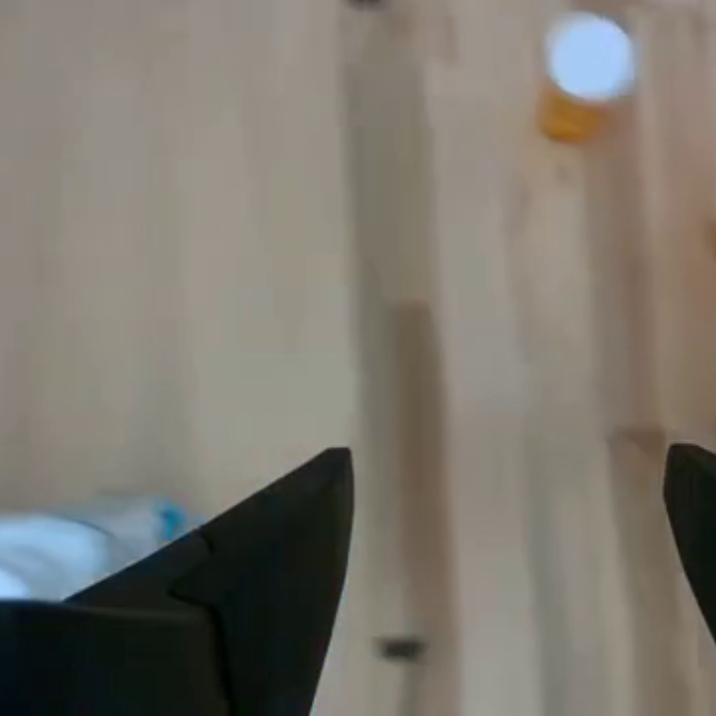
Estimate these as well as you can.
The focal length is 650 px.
is it lined up with the orange white-capped bottle at pixel column 587, row 40 within 5 centimetres or not Answer: no
Would the gripper still be short of the orange white-capped bottle at pixel column 587, row 40 after advancing 60 centimetres in the direction it points? Answer: no
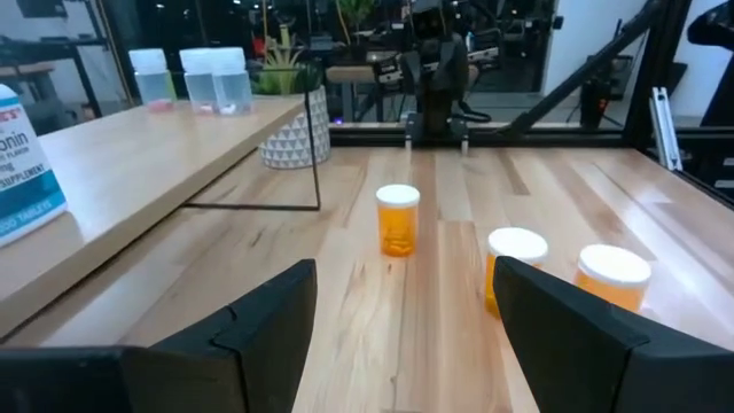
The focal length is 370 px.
Would the gripper still be short of the white bottle at pixel column 231, row 75 after advancing 10 centimetres in the direction it points? Answer: yes
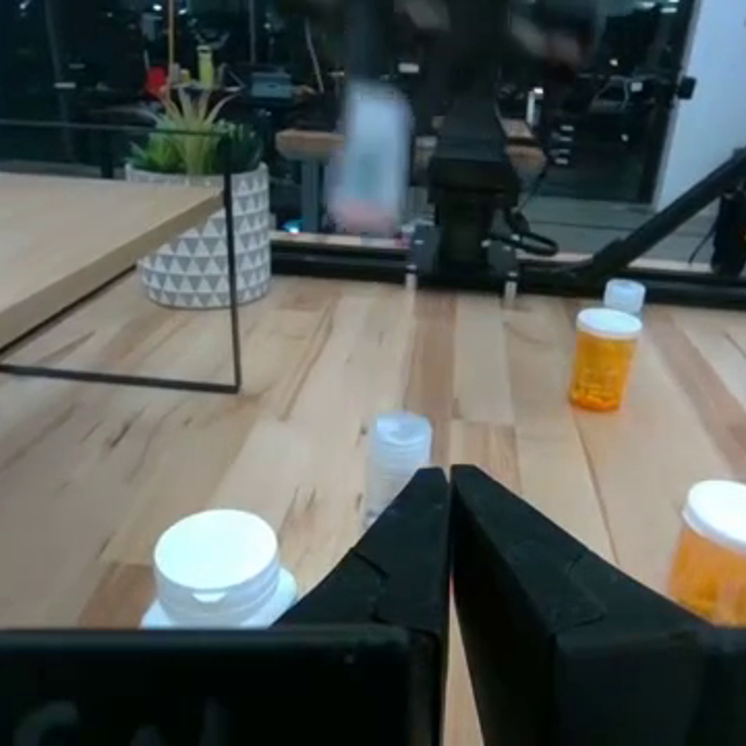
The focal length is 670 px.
Would the gripper still be short of the white cap at pixel column 734, row 514 after advancing 6 centimetres in the direction it points? Answer: yes
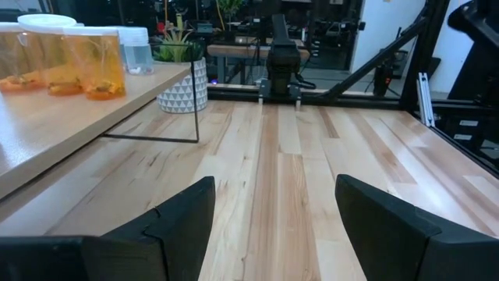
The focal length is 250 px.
Would the gripper still be short of the white cap at pixel column 40, row 23 after advancing 7.7 centimetres in the direction it points? Answer: yes
